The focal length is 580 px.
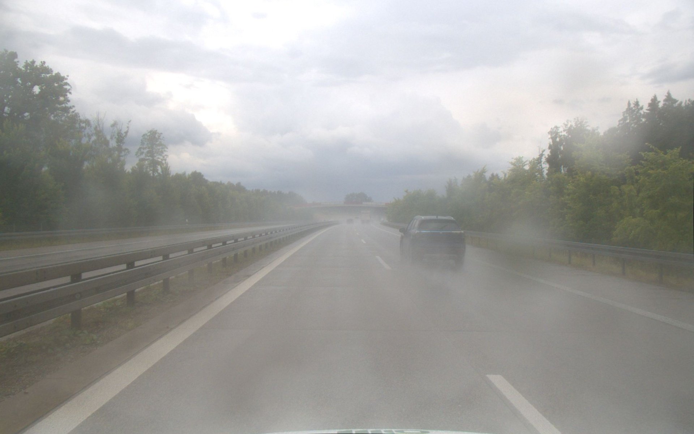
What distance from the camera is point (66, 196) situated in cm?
4132

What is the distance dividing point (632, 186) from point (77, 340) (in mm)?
21167

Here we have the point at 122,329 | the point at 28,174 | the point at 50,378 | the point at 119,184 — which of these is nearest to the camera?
the point at 50,378

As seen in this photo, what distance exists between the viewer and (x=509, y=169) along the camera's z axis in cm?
3702

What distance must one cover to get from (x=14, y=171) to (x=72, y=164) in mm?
7166

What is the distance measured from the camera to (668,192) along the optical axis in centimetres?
2084

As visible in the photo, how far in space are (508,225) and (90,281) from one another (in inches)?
1406

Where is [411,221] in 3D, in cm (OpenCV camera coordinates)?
(168, 21, 1656)

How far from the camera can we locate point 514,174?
3657 centimetres

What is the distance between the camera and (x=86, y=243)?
692 cm

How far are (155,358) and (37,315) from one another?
1236 mm

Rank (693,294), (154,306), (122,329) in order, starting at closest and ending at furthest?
(122,329) → (154,306) → (693,294)

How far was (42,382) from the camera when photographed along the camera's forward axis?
5.41 m

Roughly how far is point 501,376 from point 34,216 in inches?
1444

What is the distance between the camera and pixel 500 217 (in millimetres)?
42946

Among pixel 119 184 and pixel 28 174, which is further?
pixel 119 184

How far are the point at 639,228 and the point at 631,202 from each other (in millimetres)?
1650

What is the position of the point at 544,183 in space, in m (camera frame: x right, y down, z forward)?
(11.07, -1.65, 33.63)

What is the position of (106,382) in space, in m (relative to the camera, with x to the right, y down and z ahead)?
(-2.23, 1.46, 5.30)

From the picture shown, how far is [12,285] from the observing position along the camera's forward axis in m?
6.68

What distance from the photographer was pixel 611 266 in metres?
19.7

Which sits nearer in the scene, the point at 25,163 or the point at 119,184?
the point at 25,163

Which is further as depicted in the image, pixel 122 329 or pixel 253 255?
pixel 253 255
